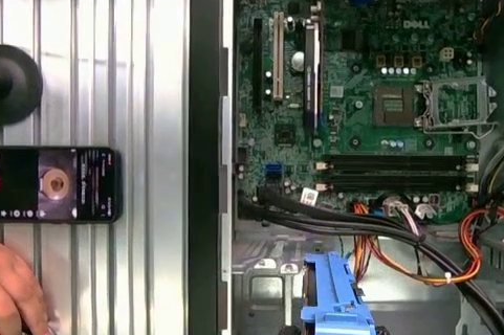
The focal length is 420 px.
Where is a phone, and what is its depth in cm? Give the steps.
Position in the image: (28, 183)
Edge pixels: (48, 221), (49, 147)
Size in the image = sqrt((49 - 48)^2 + (221 - 147)^2) = 74 px
True size ≈ 7.7 cm
Distance = focal length * true size / size in the image = 420 * 7.7 / 74 = 43.7 cm
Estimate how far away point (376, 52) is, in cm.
42.0
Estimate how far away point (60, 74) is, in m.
0.43
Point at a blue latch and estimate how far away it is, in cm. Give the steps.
Position in the image: (340, 316)
Edge pixels: (302, 313), (368, 310)
Size in the image = sqrt((368 - 302)^2 + (313 - 310)^2) = 66 px
True size ≈ 2.4 cm
Distance = focal length * true size / size in the image = 420 * 2.4 / 66 = 15.3 cm
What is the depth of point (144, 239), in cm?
43.5
